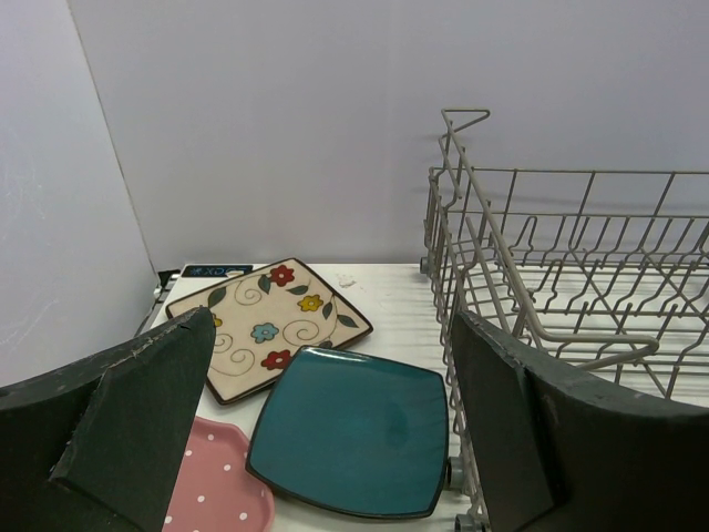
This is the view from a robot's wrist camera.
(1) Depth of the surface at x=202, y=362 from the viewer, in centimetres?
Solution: Around 13.9 centimetres.
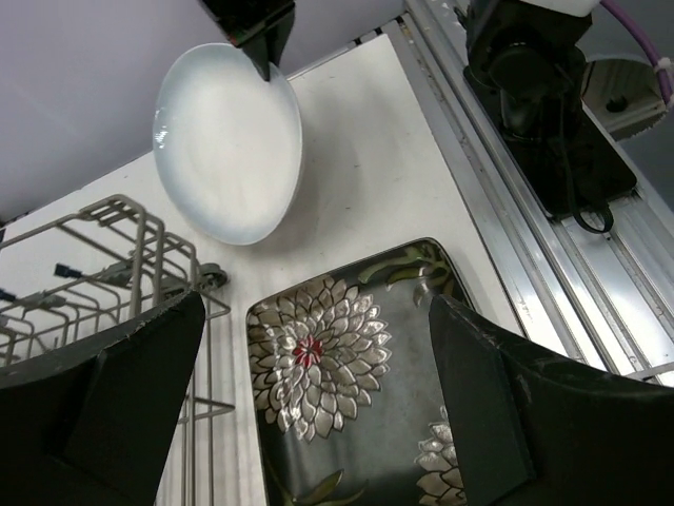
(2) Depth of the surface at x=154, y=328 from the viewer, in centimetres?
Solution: Around 11.1 centimetres.
